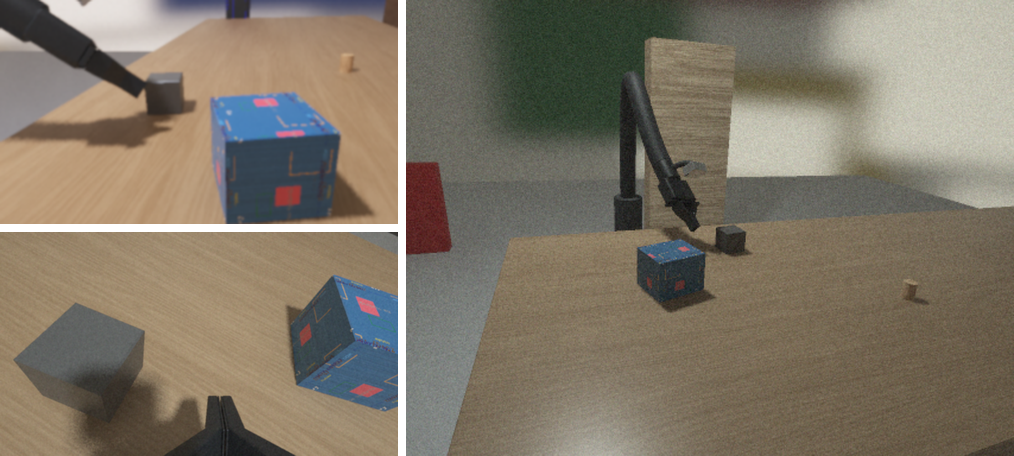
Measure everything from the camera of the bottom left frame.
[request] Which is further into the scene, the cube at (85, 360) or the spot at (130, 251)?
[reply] That would be the spot at (130, 251).
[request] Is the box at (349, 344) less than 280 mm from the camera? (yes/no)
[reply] yes
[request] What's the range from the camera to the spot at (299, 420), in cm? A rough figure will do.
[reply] That's 19 cm.
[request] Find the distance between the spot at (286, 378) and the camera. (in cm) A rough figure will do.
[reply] 22 cm.
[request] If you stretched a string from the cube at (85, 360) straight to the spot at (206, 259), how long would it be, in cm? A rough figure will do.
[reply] Just about 24 cm.
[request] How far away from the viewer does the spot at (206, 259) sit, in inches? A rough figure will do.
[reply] The spot at (206, 259) sits about 12 in away.
